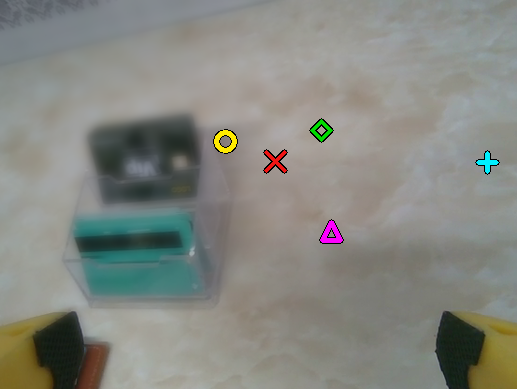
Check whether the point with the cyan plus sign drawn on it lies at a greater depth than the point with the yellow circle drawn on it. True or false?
False

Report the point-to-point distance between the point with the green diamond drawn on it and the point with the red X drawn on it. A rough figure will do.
51 millimetres

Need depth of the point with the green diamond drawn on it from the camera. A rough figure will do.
332 millimetres

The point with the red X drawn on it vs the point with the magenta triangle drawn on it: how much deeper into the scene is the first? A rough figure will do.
55 millimetres

